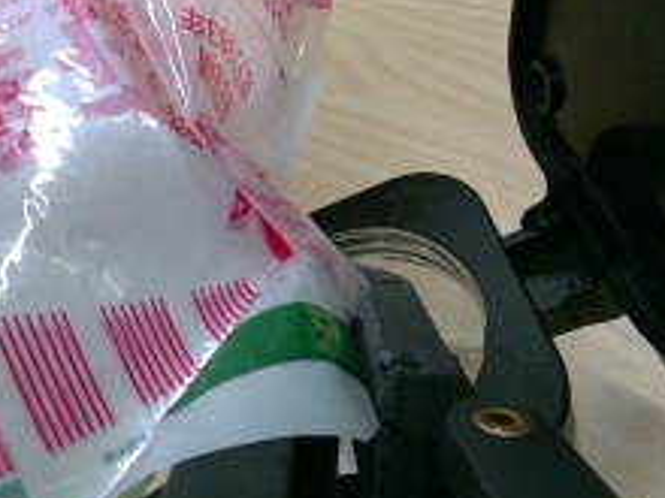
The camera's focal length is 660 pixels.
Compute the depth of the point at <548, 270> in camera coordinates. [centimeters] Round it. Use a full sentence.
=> The point at <548, 270> lies at roughly 13 cm from the camera.
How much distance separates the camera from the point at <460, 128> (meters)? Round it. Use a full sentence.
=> The point at <460, 128> appears at a camera distance of 0.27 m.
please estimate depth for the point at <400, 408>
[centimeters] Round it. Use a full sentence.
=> Along the camera's viewing axis, the point at <400, 408> is 8 cm out.
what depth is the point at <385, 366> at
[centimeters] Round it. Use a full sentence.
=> Looking through the camera, the point at <385, 366> is about 8 cm away.
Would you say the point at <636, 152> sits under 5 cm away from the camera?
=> No.
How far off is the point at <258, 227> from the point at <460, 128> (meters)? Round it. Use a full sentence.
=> Measured point to point, the point at <460, 128> and the point at <258, 227> are 0.20 m apart.
